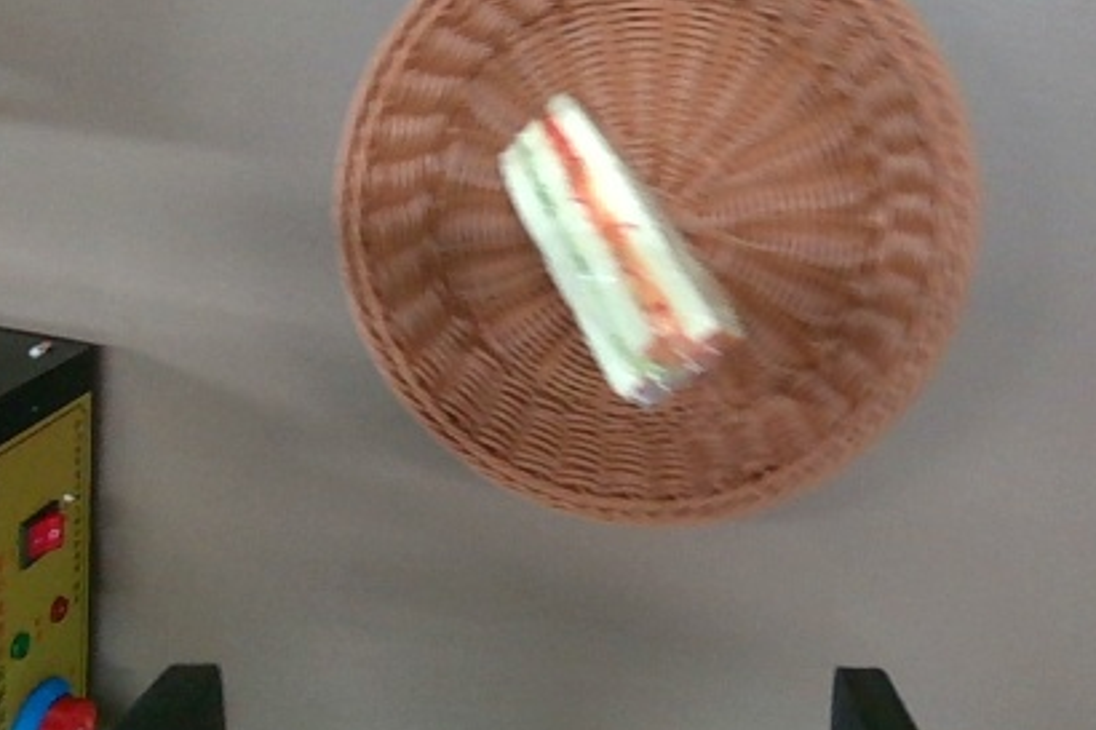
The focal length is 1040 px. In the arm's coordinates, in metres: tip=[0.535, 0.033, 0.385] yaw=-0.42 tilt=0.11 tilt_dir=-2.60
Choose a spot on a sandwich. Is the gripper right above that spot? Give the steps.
Sandwich: at (613, 250)
Going straight down, the gripper lands at: (621, 309)
Gap right in the picture ≈ -0.004 m
Gap up in the picture ≈ 0.022 m
Picture right, in the arm's axes = (cos(yaw), sin(yaw)) = (cos(-0.42), sin(-0.42)) = (0.913, -0.408)
Picture up, in the arm's axes = (-sin(yaw), cos(yaw)) = (0.408, 0.913)
Move = gap right · picture right + gap up · picture up = -0.004 · (0.913, -0.408) + 0.022 · (0.408, 0.913) = (0.005, 0.022) m
Target = tip + move = (0.535, 0.033) + (0.005, 0.022) = (0.540, 0.055) m
Length of the move = √(0.005² + 0.022²) = 0.023 m
Lined up (within 0.02 m)? 0.023 ≥ 0.02, so no
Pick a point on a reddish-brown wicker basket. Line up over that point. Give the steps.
Reddish-brown wicker basket: at (822, 46)
Going straight down, the gripper lands at: (621, 309)
Gap right in the picture ≈ 0.091 m
Gap up in the picture ≈ 0.106 m
Picture right, in the arm's axes = (cos(yaw), sin(yaw)) = (cos(-0.42), sin(-0.42)) = (0.913, -0.408)
Picture up, in the arm's axes = (-sin(yaw), cos(yaw)) = (0.408, 0.913)
Move = gap right · picture right + gap up · picture up = 0.091 · (0.913, -0.408) + 0.106 · (0.408, 0.913) = (0.126, 0.060) m
Target = tip + move = (0.535, 0.033) + (0.126, 0.060) = (0.661, 0.093) m
Length of the move = √(0.126² + 0.060²) = 0.140 m
Lined up before the move (within 0.02 m)? 0.140 ≥ 0.02, so no
